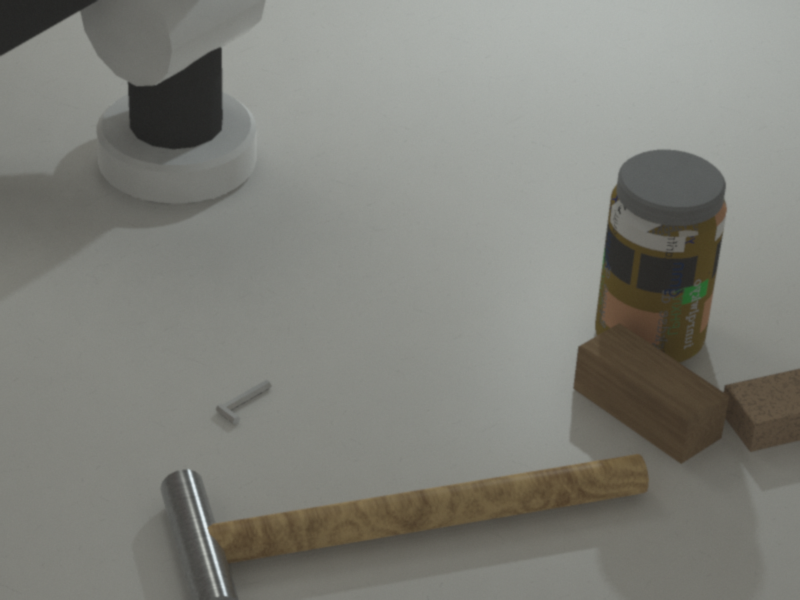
Looking through the camera, the jar near (663, 250) is about 137 centimeters away.
The estimated distance from the hammer near (373, 515) to the hex key near (240, 401) is 15 centimeters.
The range from the camera to the block near (650, 392) is 135 centimeters.
